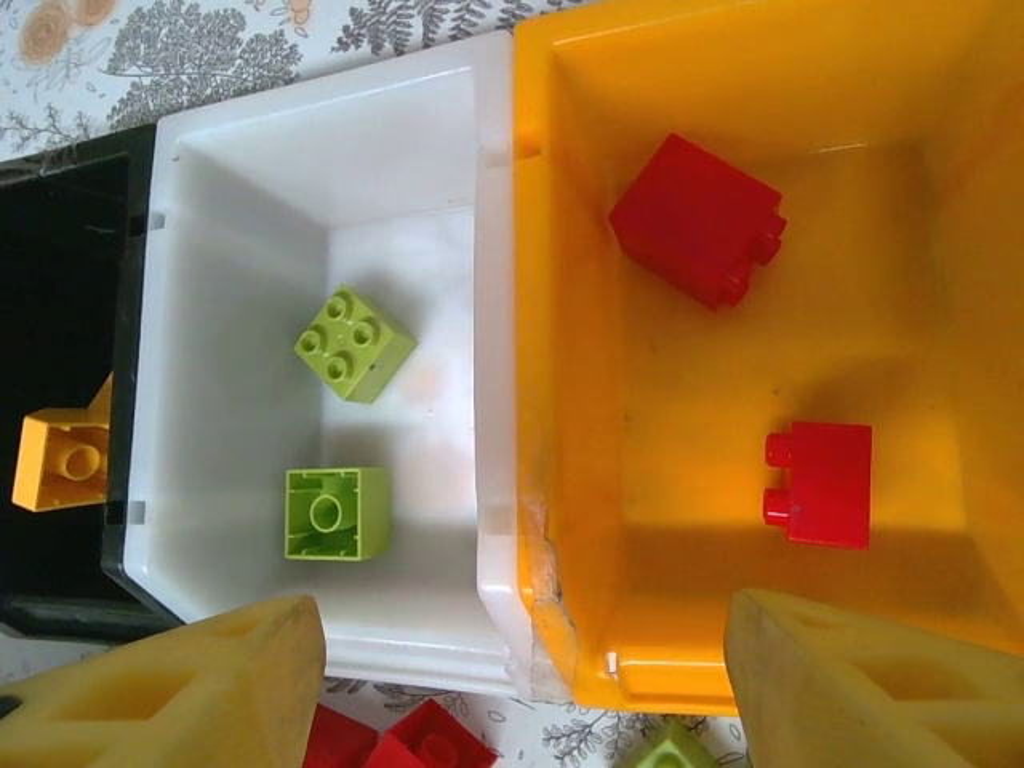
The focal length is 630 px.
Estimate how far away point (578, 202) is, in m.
0.171
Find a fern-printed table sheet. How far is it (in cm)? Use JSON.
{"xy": [90, 68], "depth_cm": 33.4}
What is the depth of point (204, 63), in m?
0.305
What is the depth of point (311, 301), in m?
0.251
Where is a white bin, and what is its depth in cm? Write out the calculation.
Location: (364, 176)
Edges: (311, 81), (329, 673)
Size in the image = sqrt((329 - 311)^2 + (673 - 81)^2) = 592 px
Physical size ≈ 18.3 cm
Distance from the camera = focal length * physical size / size in the image = 630 * 18.3 / 592 = 19.5 cm
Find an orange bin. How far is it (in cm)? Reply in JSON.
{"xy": [876, 111], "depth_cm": 17.8}
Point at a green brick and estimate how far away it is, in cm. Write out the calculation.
Location: (354, 344)
Edges: (316, 318), (391, 377)
Size in the image = sqrt((391 - 316)^2 + (377 - 318)^2) = 95 px
Physical size ≈ 3.6 cm
Distance from the camera = focal length * physical size / size in the image = 630 * 3.6 / 95 = 23.9 cm
